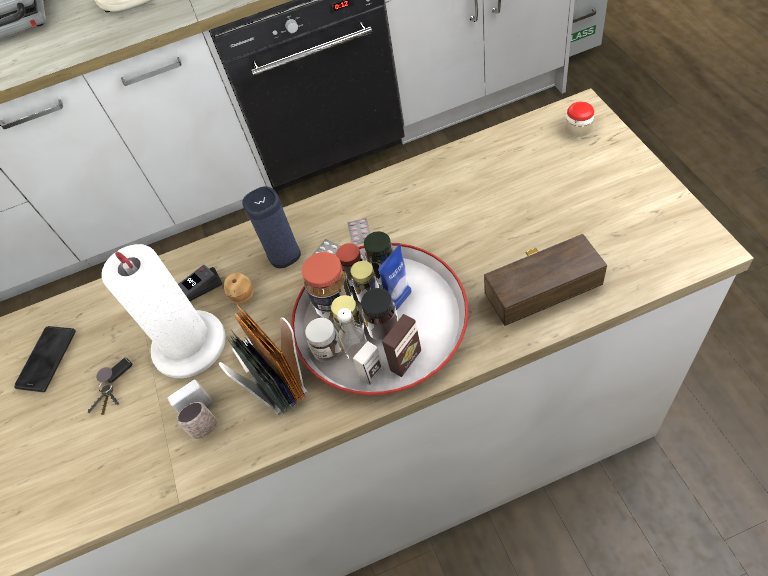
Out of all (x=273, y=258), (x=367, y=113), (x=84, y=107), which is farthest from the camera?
(x=367, y=113)

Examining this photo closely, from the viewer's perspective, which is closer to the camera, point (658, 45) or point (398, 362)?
point (398, 362)

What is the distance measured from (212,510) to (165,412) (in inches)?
8.33

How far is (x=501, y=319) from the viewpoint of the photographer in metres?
1.312

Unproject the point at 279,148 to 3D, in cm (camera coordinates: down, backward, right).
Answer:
(-55.1, -262.2, -41.3)

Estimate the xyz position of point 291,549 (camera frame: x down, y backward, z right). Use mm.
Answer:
(637, -1615, -225)

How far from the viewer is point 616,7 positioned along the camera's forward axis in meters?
3.287

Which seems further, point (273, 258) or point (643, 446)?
point (643, 446)

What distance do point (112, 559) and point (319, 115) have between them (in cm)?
177.9

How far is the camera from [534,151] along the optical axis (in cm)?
156.8

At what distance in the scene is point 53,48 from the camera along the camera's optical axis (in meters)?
2.123

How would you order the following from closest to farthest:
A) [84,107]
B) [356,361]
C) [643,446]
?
[356,361], [643,446], [84,107]

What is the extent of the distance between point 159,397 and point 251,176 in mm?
1512

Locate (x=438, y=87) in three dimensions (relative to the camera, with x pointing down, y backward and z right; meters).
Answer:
(-0.817, -2.702, 0.222)

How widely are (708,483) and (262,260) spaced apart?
4.796 ft

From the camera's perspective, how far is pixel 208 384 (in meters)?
1.334

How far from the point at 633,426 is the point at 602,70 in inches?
71.88

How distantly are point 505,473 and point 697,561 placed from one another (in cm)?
60.7

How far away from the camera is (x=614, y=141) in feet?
5.084

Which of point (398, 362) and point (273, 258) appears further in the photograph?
point (273, 258)

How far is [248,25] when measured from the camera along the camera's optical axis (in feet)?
7.192

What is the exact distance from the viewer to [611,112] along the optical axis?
5.265ft

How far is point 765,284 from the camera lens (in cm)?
230.2
